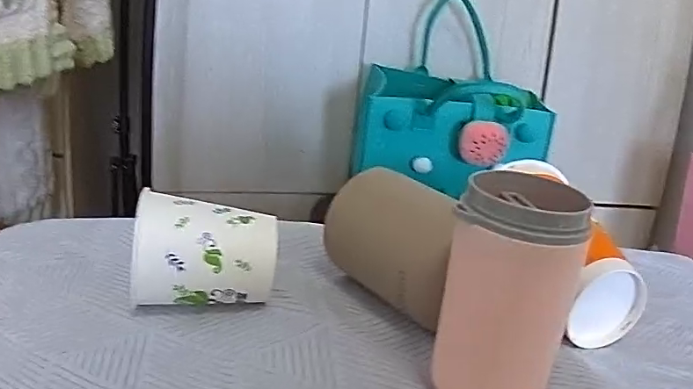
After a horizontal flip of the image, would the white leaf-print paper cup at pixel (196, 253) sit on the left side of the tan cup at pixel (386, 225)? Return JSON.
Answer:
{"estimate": "no"}
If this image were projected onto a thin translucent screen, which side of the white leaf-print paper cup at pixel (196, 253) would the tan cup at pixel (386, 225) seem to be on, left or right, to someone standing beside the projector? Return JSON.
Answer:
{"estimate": "right"}
